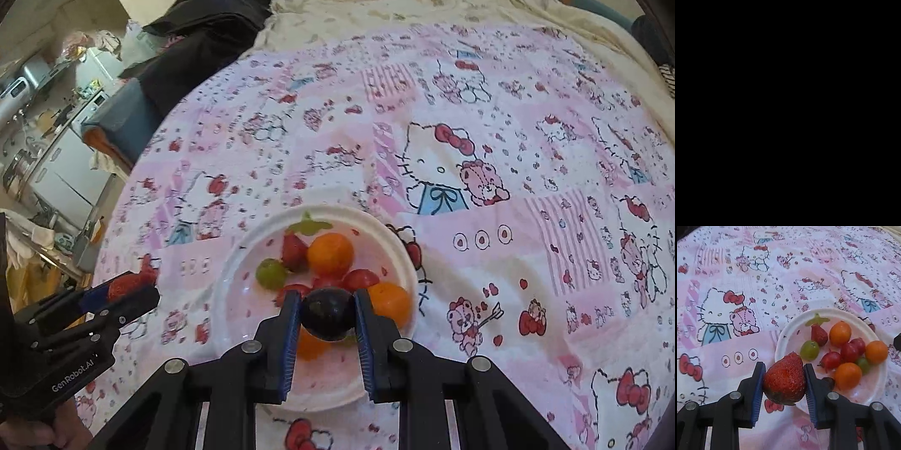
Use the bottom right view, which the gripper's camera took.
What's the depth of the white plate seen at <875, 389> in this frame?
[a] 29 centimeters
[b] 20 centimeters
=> b
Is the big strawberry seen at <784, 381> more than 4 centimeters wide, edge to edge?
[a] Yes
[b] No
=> b
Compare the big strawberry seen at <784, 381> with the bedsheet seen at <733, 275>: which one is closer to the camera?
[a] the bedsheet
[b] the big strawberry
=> b
